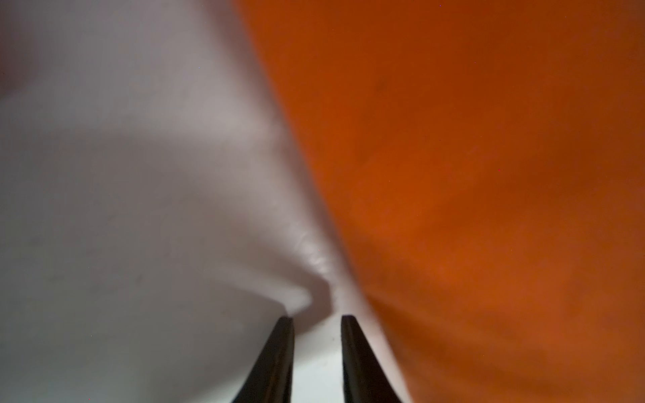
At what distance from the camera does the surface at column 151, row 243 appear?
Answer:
2.9 in.
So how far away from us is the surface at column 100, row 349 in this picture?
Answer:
2.9 in.
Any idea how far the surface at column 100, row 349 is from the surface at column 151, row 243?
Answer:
1.4 in.
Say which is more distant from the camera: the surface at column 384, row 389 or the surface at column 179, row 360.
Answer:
The surface at column 179, row 360.
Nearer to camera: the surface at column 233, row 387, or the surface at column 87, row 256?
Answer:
The surface at column 87, row 256.
